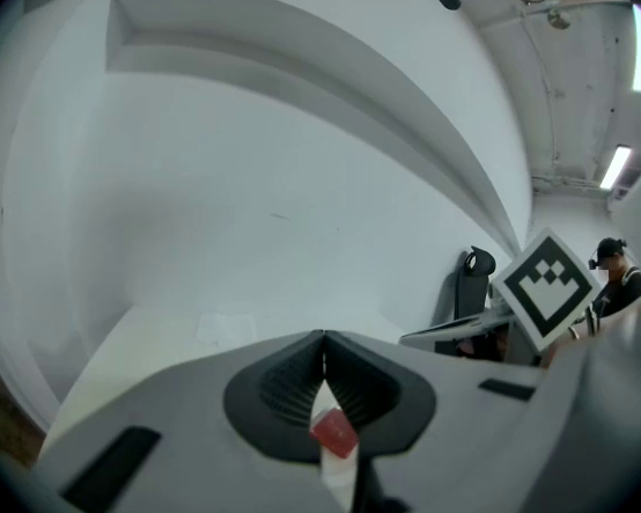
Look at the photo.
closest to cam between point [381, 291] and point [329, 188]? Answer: point [329, 188]
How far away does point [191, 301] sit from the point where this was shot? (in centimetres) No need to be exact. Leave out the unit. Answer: 37
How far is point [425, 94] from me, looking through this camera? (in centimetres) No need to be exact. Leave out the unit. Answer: 31
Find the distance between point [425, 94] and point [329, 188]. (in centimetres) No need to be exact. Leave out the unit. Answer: 39
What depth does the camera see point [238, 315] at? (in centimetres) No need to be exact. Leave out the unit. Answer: 42
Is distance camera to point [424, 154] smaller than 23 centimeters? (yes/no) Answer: No
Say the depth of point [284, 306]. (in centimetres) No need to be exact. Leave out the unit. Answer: 48
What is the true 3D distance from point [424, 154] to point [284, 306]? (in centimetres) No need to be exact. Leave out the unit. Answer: 75
